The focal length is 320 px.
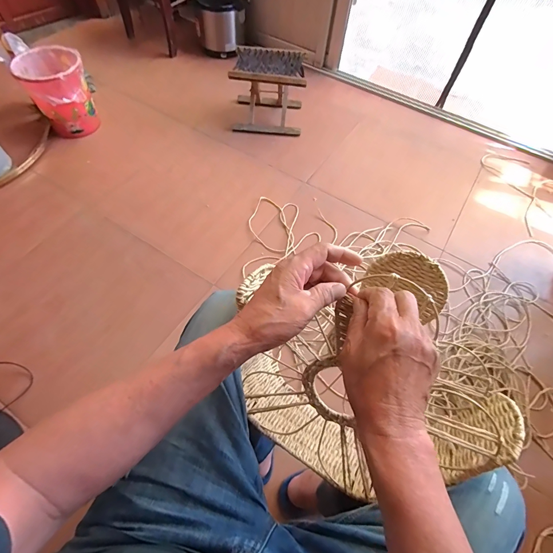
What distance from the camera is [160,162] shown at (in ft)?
4.27

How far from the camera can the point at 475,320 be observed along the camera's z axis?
3.304 feet

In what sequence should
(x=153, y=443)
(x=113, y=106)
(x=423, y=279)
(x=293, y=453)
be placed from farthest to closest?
(x=113, y=106)
(x=293, y=453)
(x=423, y=279)
(x=153, y=443)

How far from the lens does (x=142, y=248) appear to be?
1.12 meters

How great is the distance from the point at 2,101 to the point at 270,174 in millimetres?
1233

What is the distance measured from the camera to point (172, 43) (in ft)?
5.62

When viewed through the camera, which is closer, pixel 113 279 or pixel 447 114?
pixel 113 279

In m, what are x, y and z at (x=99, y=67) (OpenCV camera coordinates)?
(-0.859, -1.014, 1.548)

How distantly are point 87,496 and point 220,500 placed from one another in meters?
0.17

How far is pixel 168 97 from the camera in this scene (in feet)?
4.91

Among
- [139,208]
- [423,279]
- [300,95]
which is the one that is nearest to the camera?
[423,279]

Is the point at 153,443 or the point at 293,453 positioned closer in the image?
the point at 153,443

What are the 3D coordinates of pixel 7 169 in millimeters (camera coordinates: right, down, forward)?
(-1036, -413, 1228)

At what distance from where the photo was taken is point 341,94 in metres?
1.60

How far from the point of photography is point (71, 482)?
0.29 metres

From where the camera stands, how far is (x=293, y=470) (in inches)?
30.67

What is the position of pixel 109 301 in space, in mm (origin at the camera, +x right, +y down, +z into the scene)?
(-526, 78, 1004)

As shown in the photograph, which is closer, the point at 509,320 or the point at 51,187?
the point at 509,320

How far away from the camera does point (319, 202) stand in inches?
48.37

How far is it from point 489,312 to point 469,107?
42.15 inches

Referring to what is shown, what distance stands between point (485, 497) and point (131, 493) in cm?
42.6

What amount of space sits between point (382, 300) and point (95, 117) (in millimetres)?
1537

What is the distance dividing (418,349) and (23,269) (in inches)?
47.03
